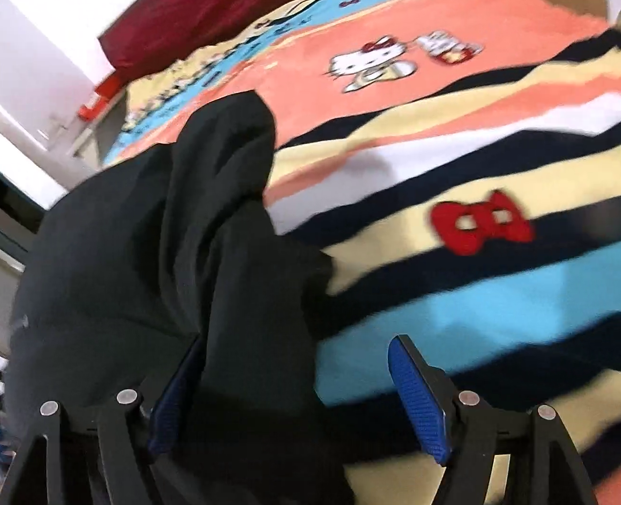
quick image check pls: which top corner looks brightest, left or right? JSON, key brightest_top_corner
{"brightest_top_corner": "left"}

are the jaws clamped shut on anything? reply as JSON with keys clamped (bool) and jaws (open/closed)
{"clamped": false, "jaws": "open"}

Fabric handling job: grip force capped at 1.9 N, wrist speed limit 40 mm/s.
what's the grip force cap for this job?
1.9 N

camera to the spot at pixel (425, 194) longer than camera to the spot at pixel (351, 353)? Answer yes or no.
Yes.

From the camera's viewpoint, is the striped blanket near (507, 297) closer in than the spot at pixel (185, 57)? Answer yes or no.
Yes.

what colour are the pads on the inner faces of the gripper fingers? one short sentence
The finger pads are blue.

